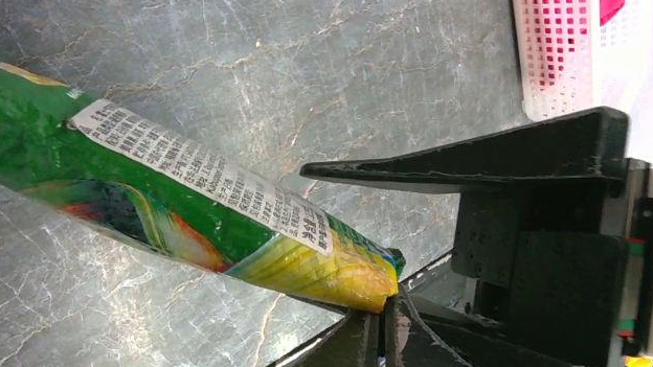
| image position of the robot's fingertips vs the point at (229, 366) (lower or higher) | higher |
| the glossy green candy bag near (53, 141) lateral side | left |
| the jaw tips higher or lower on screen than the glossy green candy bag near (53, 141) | lower |
